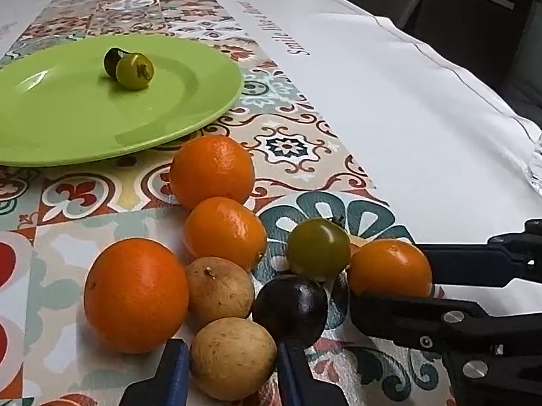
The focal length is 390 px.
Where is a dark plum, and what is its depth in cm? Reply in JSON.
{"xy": [292, 312], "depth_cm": 13.3}
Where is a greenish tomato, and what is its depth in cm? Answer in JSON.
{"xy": [319, 249], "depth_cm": 15.8}
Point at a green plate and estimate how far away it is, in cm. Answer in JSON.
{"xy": [47, 125], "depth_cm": 23.9}
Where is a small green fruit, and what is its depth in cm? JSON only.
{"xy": [134, 71], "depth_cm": 26.2}
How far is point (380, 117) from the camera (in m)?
0.29
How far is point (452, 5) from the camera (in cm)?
159.0
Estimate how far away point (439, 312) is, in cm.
11.8
